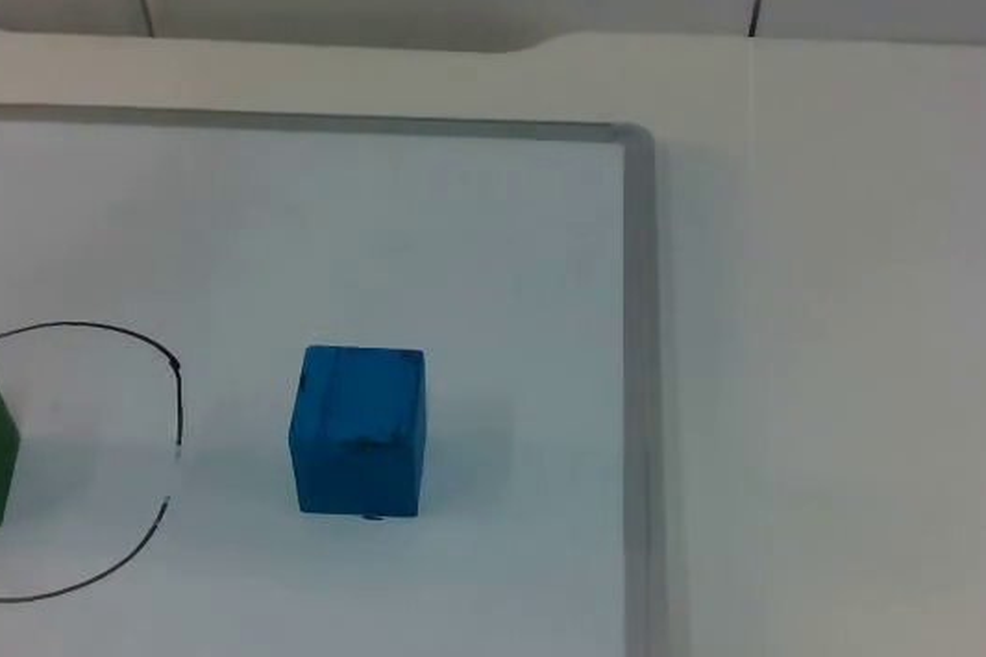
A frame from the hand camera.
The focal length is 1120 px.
Q: From this photo, how wide is the blue cube? Give it in cm. No need to be exact.
A: 5
